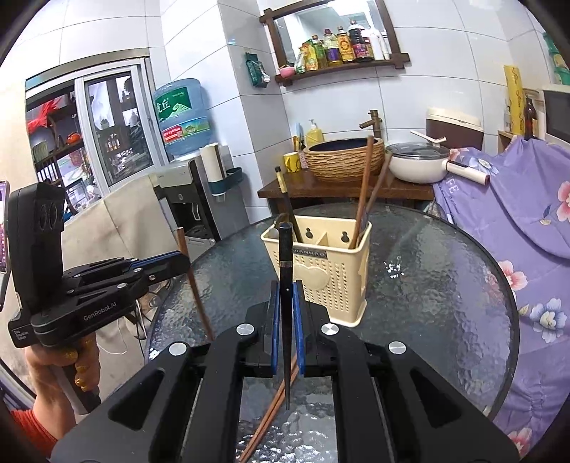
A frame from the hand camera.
Q: Does point <359, 294> or point <325, 101> sit farther from the camera?
A: Point <325, 101>
Q: Could you check which is nearer to the camera, point <274, 109> or point <175, 81>?
A: Point <175, 81>
Q: Tell me which of point <431, 112> and point <432, 330> is more distant from the lens.
A: Point <431, 112>
Q: For this image, determine the depth of point <225, 209>. Report lengths in inches.
A: 43.1 inches
